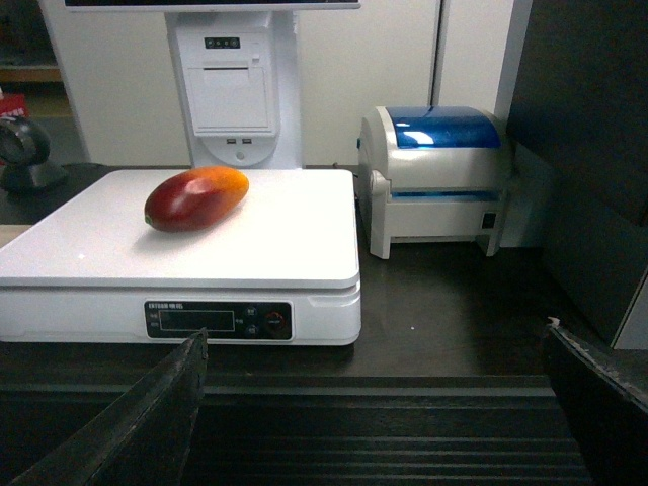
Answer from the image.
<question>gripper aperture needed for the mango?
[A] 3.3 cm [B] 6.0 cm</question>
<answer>[B] 6.0 cm</answer>
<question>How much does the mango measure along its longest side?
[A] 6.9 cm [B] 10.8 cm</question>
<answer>[B] 10.8 cm</answer>
